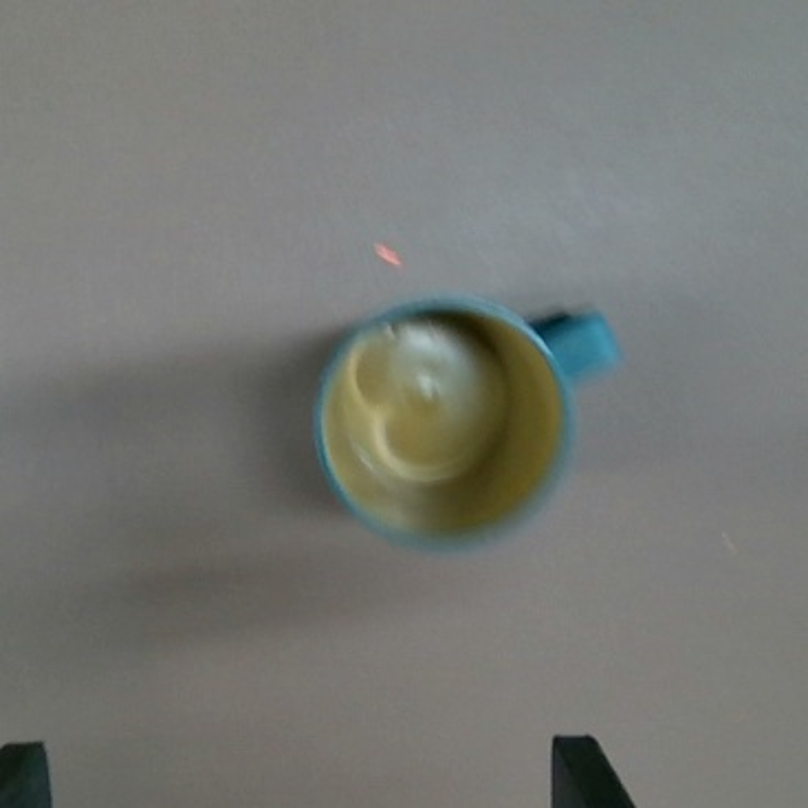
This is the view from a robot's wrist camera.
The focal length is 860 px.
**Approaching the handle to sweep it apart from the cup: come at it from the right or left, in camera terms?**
left

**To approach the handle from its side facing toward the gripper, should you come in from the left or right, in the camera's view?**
left

